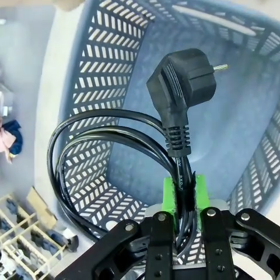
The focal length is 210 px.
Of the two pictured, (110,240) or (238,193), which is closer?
(110,240)

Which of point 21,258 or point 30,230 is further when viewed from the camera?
point 30,230

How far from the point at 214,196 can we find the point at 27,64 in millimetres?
1968

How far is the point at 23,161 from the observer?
2114mm

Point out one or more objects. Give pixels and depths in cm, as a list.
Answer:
- basket (101, 70): 23.8 cm

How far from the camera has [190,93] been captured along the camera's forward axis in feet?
0.389

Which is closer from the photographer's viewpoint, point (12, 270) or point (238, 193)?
point (238, 193)

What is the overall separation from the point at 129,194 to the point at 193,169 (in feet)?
0.422

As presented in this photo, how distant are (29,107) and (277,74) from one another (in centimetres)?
203.5

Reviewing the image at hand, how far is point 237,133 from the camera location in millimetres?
258

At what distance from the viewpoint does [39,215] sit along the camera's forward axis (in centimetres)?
229.4

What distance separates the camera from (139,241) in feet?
0.319

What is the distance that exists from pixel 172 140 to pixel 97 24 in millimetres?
150

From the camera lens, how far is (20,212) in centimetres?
231.5

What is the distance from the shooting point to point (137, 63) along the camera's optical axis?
290 millimetres

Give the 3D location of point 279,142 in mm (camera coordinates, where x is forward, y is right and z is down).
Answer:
(174, 134, 2)

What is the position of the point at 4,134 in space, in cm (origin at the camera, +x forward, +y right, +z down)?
(190.7, -143.4, -6.9)

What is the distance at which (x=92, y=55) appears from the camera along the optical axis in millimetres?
212
